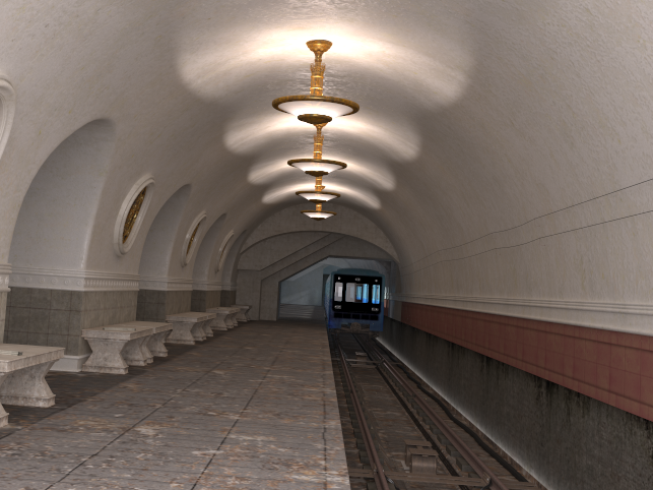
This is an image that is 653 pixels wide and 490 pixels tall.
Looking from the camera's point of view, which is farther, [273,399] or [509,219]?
[509,219]

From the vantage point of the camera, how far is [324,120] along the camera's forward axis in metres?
10.2

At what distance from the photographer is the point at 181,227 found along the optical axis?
1702cm

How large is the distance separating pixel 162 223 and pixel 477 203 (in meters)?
6.03

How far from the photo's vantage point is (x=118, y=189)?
11.4 meters

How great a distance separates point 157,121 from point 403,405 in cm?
1017

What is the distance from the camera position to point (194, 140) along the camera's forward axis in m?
13.3

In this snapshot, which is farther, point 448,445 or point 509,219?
point 448,445

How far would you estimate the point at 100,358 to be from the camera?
1094cm

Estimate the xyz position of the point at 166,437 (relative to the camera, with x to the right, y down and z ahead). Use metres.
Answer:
(-1.20, 1.44, 6.76)

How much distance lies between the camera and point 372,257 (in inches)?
1257

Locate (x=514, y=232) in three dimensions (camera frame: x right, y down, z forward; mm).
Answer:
(2501, -178, 12302)

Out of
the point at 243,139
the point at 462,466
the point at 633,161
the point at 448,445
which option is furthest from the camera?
the point at 243,139

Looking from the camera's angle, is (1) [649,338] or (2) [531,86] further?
(2) [531,86]

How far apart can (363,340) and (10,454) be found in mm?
35644

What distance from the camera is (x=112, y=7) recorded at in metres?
7.27

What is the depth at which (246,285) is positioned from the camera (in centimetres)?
3103

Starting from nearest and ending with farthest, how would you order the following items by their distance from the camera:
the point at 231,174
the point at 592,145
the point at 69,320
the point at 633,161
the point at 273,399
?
the point at 633,161 → the point at 592,145 → the point at 273,399 → the point at 69,320 → the point at 231,174

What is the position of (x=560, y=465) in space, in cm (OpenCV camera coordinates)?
(262, 247, 1056)

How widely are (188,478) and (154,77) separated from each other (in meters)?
5.32

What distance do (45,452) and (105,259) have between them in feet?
20.3

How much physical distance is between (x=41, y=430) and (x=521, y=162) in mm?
6274

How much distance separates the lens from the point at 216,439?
684 cm
